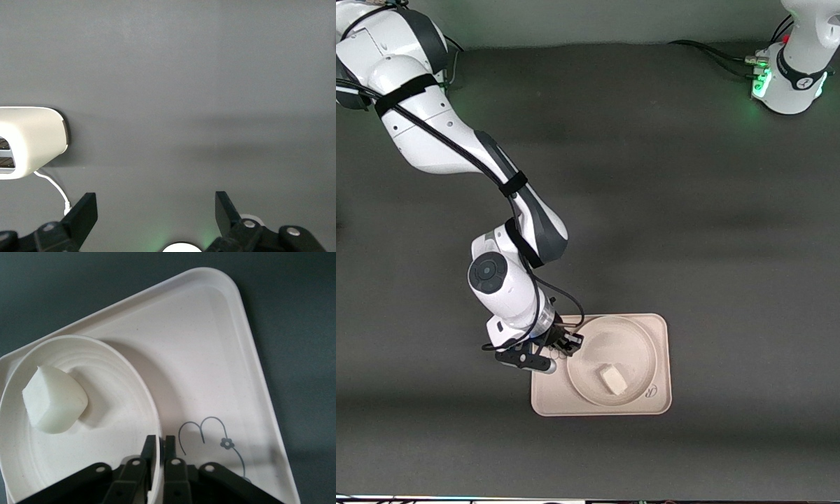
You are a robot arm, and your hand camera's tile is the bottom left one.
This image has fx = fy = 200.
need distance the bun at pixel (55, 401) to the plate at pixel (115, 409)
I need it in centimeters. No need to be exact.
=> 5
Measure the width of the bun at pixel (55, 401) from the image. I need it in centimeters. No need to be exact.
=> 5
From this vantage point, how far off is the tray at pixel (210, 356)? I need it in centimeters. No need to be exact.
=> 17
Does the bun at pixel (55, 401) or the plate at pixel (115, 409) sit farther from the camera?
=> plate
